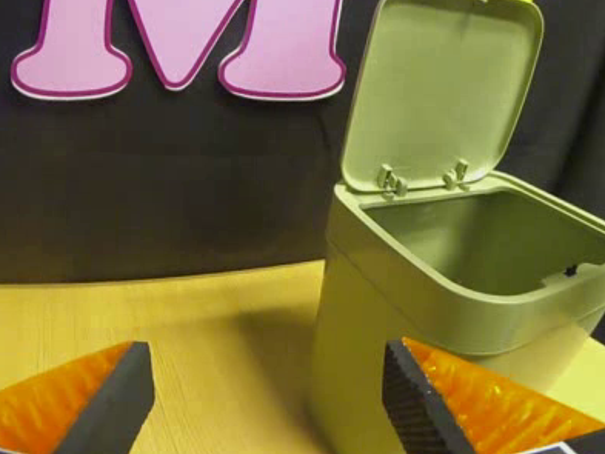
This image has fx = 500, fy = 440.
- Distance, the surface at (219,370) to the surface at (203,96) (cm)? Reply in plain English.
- approx 34.4 centimetres
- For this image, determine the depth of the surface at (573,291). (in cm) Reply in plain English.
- 26.9 centimetres from the camera.
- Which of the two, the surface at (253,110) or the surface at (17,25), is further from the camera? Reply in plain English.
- The surface at (253,110) lies farther out.
